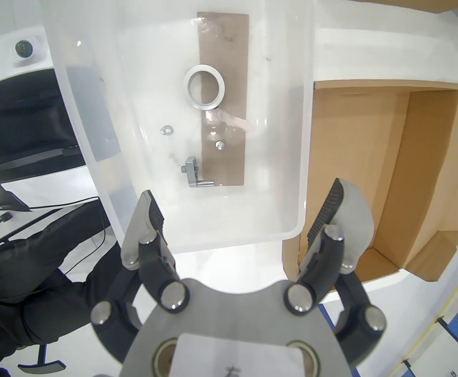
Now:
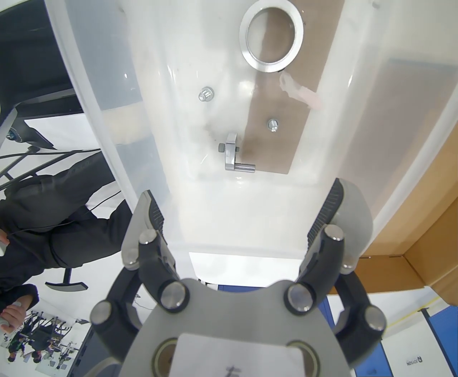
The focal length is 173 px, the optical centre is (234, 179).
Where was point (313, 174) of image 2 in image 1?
[264, 182]
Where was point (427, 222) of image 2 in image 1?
[376, 210]
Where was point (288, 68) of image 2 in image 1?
[221, 105]
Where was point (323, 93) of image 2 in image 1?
[251, 119]
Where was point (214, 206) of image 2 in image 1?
[188, 226]
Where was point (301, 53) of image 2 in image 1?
[227, 96]
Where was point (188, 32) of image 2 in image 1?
[148, 91]
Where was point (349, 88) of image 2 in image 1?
[267, 113]
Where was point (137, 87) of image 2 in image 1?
[113, 131]
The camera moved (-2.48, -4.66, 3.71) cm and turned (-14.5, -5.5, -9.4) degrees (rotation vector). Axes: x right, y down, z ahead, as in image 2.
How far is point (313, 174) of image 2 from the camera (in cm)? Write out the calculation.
Match in image 1: (264, 182)
Lens distortion: small
With the camera's turn undone = (264, 182) rotated by (14.5, 5.5, 9.4) degrees = (285, 144)
Shift in y = 144 − 174 = -30 px
Pixels from centre = 144 − 179 = -35 px
Depth = (focal length × move down − pixels from centre × move ahead) ÷ shift = (173 × (-4.66) − (-35) × 3.71) ÷ (-30) = (-806.18 − (-129.85)) ÷ (-30) = -676.33 ÷ (-30) = 22.5 cm
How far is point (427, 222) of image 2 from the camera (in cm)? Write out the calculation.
Match in image 1: (376, 210)
Lens distortion: too large to triangulate
Depth by eye ≈ 26.6 cm
